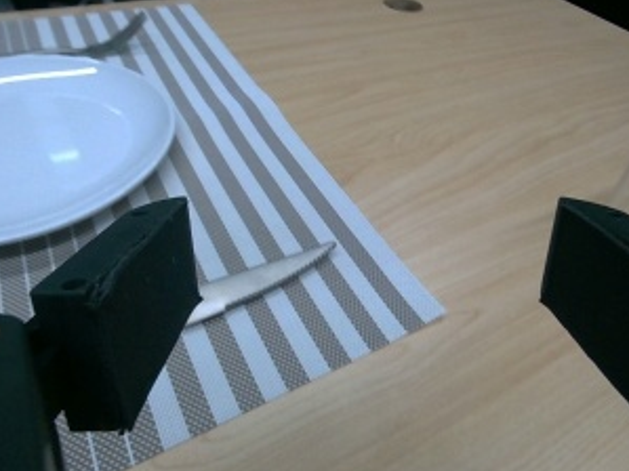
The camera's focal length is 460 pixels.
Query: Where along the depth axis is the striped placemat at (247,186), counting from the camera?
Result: About 12.1 inches.
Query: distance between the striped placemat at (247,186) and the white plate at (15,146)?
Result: About 6.3 inches.
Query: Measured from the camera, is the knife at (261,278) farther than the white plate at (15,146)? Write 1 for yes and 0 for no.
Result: 0
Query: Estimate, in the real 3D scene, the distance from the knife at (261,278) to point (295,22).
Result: About 14.0 inches.
